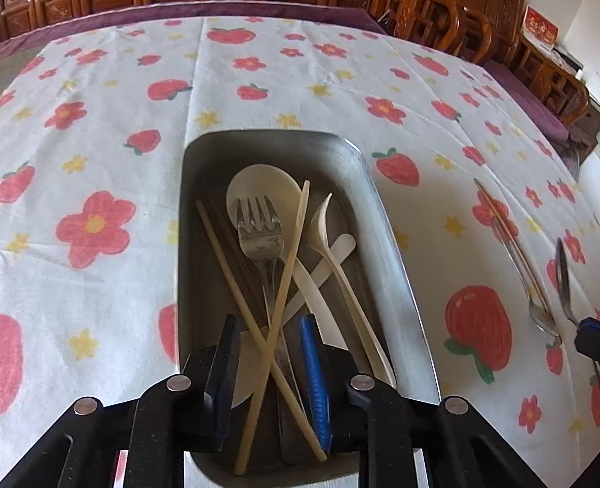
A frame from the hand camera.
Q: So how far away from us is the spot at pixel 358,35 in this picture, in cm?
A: approximately 50.8 centimeters
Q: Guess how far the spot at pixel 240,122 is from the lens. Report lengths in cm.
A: approximately 29.0 centimeters
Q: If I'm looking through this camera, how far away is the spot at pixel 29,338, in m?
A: approximately 0.146 meters
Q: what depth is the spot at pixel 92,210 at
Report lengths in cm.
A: approximately 20.8 centimeters
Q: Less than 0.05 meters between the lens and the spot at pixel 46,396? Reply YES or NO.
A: NO
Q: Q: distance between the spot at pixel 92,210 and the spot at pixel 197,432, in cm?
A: approximately 21.3 centimeters
